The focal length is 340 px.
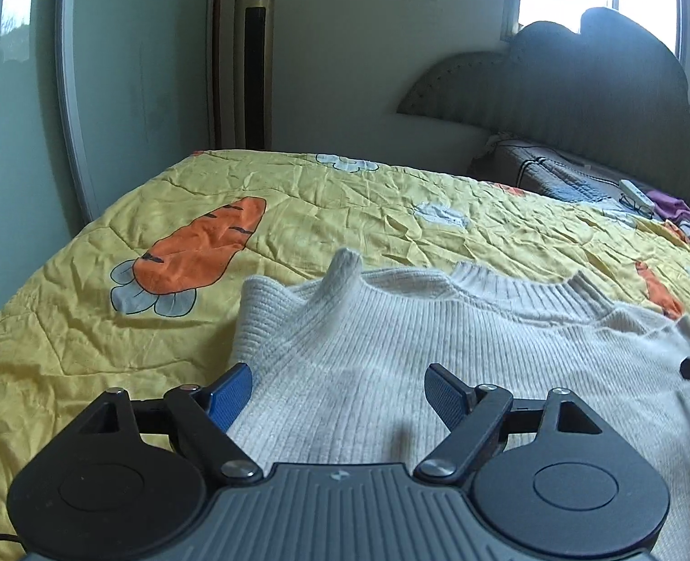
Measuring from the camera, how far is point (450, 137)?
1210 mm

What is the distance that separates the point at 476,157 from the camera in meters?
1.134

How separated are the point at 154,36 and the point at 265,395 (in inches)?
41.69

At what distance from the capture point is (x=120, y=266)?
0.850 ft

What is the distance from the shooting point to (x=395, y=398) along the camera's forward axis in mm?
166

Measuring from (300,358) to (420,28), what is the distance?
4.246ft

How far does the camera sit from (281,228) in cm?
34.4

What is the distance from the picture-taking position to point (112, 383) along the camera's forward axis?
0.170 metres

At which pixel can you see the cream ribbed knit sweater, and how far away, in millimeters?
[388, 349], 194 millimeters

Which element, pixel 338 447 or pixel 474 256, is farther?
pixel 474 256

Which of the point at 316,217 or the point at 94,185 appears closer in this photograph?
the point at 316,217

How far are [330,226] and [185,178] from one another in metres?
0.247

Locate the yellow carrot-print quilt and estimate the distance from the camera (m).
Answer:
[297, 204], 0.393 m

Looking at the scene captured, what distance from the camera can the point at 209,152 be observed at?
550 millimetres

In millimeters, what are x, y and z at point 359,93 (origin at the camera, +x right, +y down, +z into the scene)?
(55, -702, 1139)

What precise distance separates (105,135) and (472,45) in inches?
49.01

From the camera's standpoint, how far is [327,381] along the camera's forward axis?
0.566 feet

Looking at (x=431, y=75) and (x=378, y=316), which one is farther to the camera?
(x=431, y=75)

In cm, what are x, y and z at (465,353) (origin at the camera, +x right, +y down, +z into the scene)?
(7.4, 4.4, 19.7)
